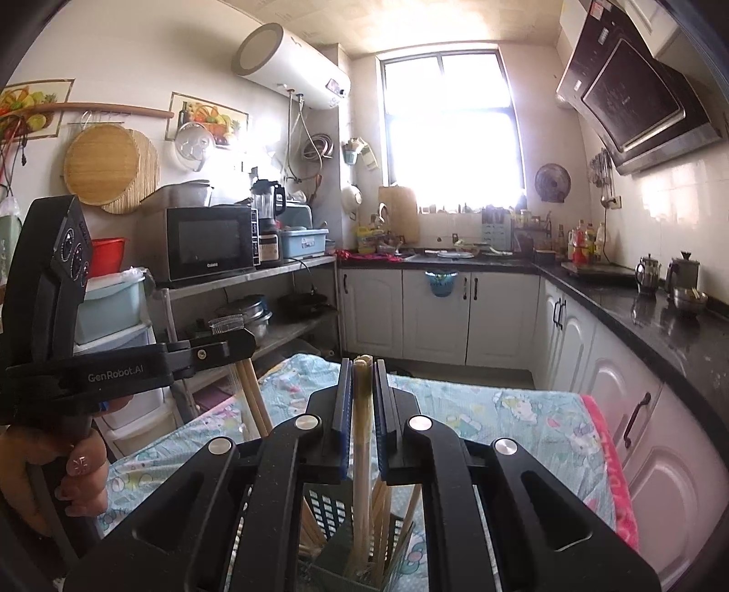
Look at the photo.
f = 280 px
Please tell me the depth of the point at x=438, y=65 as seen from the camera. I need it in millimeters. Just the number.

1790

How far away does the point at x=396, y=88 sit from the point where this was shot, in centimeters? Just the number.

200.1

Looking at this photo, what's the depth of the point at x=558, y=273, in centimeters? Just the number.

105.0

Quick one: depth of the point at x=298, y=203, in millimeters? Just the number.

1702

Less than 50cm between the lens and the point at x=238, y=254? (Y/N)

N

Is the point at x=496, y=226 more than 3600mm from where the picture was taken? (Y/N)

N

